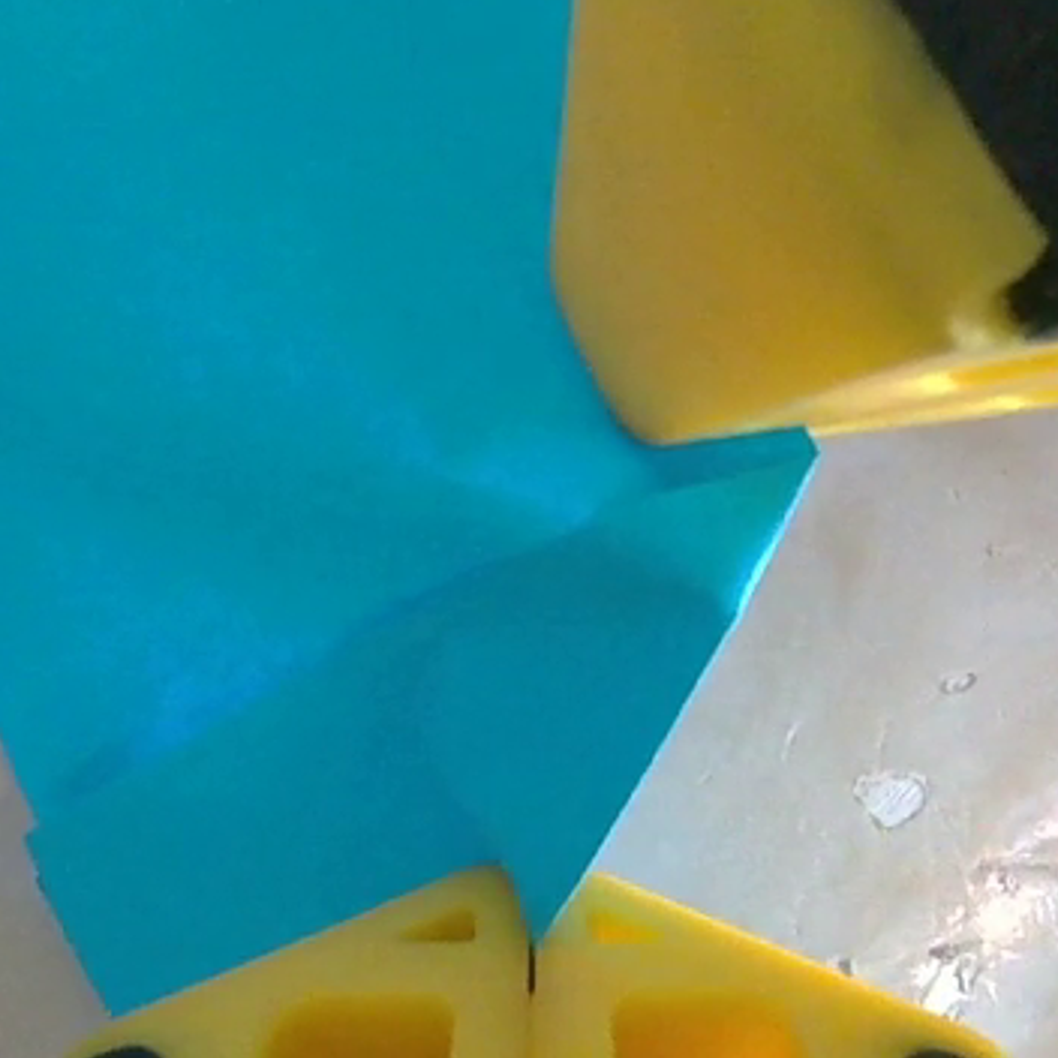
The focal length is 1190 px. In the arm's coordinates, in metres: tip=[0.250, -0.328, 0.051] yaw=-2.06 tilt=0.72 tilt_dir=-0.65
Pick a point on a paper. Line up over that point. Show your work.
Paper: pixel (542, 906)
Going straight down, the gripper lands at: (487, 895)
Gap right in the picture ≈ -0.001 m
Gap up in the picture ≈ 0.003 m
Picture right, in the arm's axes = (cos(yaw), sin(yaw)) = (cos(-2.06), sin(-2.06)) = (-0.470, -0.883)
Picture up, in the arm's axes = (-sin(yaw), cos(yaw)) = (0.883, -0.470)
Move = gap right · picture right + gap up · picture up = -0.001 · (-0.470, -0.883) + 0.003 · (0.883, -0.470) = (0.003, -0.001) m
Goal = tip + move = (0.250, -0.328) + (0.003, -0.001) = (0.253, -0.329) m
Length of the move = √(0.003² + (-0.001)²) = 0.003 m
Lined up before the move (within 0.02 m)? 0.003 < 0.02, so yes
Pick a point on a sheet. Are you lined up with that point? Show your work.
Sheet: pixel (187, 278)
Going straight down, the gripper lands at: (487, 895)
Gap right in the picture ≈ -0.036 m
Gap up in the picture ≈ 0.070 m
Picture right, in the arm's axes = (cos(yaw), sin(yaw)) = (cos(-2.06), sin(-2.06)) = (-0.470, -0.883)
Picture up, in the arm's axes = (-sin(yaw), cos(yaw)) = (0.883, -0.470)
Move = gap right · picture right + gap up · picture up = -0.036 · (-0.470, -0.883) + 0.070 · (0.883, -0.470) = (0.079, -0.001) m
Goal = tip + move = (0.250, -0.328) + (0.079, -0.001) = (0.329, -0.329) m
Length of the move = √(0.079² + (-0.001)²) = 0.079 m
Lined up (within 0.02 m)? 0.079 ≥ 0.02, so no
